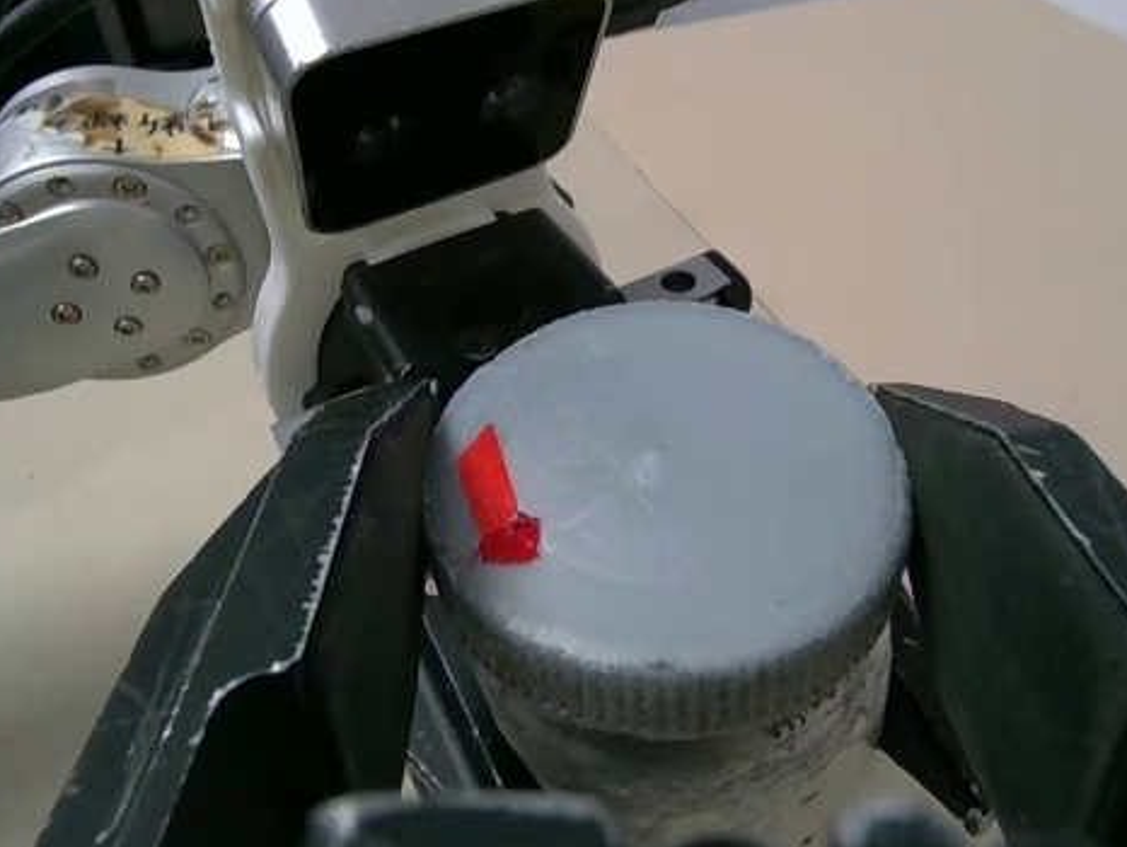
**What does the lid measure across (millimetres)? Roughly is fine. Say it as you would aloud.**
forty-three millimetres

**what is distance of the lid to the camera
Report lengths in millimetres. Roughly is fine. Say it as you would aloud.**
eighty-six millimetres

